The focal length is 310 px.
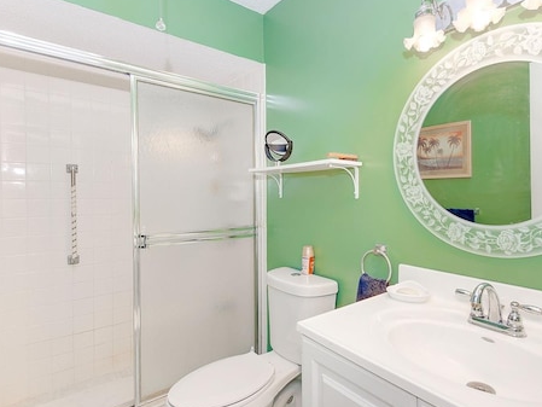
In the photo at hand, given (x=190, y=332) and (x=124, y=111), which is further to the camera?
(x=124, y=111)

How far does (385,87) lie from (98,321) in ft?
7.89

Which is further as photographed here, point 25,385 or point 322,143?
point 25,385

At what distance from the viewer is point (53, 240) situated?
2184mm

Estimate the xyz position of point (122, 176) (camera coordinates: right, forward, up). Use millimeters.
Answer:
(-1087, 2401, 203)

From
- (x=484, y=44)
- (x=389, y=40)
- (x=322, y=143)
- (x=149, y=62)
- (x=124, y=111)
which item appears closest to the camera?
(x=484, y=44)

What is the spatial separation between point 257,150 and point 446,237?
1.32 metres

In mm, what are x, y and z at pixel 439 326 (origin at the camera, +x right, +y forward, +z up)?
(556, 974, -400)

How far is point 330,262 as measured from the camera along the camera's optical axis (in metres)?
1.60

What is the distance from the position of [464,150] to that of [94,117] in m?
2.34

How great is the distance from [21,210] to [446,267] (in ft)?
7.95

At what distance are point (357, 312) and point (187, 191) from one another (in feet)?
3.83

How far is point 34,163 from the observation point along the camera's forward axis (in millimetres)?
2108

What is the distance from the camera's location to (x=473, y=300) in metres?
0.94

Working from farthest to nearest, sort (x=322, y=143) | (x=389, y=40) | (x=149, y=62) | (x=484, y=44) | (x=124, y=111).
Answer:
(x=124, y=111) → (x=149, y=62) → (x=322, y=143) → (x=389, y=40) → (x=484, y=44)

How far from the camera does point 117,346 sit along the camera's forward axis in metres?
2.38

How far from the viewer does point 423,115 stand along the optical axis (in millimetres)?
1159

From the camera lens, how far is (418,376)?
0.69 m

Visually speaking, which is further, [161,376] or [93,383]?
[93,383]

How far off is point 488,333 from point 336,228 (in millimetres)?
794

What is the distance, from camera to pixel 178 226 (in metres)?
1.79

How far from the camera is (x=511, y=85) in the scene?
933 millimetres

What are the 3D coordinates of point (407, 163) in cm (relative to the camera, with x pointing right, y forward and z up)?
(57, 122, 16)
